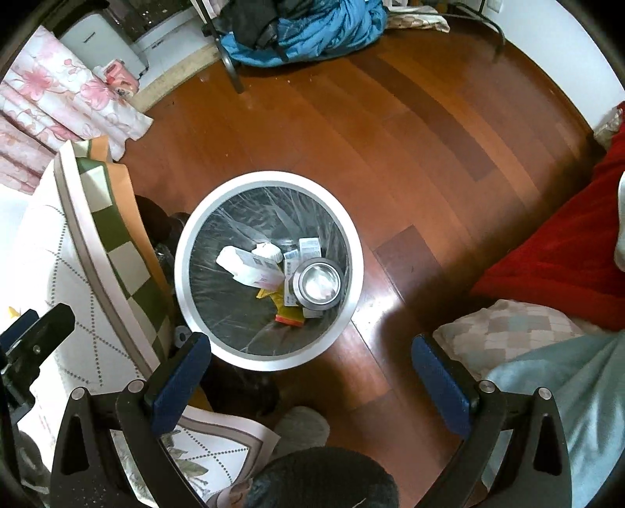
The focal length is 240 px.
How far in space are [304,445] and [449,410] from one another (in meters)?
0.49

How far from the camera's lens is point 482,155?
511 mm

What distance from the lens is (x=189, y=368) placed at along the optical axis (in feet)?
0.27

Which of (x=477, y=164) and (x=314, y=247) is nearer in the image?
(x=314, y=247)

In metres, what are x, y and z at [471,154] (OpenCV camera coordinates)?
(0.451, -0.314, 0.516)

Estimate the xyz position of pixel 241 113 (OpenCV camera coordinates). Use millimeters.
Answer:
(-219, -481, 634)

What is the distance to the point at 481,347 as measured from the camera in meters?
0.20

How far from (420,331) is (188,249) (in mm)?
480

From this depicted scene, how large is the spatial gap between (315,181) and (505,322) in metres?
0.50

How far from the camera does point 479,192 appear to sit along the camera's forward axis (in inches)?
19.71

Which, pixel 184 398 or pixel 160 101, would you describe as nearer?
pixel 184 398

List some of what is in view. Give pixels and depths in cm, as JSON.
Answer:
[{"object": "bin", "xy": [184, 274], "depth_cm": 29.4}]

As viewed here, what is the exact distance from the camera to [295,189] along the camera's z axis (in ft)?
0.96

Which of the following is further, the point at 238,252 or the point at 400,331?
the point at 400,331

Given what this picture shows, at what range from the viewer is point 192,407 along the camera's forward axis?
10.42 inches

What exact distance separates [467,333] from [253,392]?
467 mm

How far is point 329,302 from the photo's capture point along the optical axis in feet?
0.90

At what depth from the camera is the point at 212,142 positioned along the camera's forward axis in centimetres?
63.3
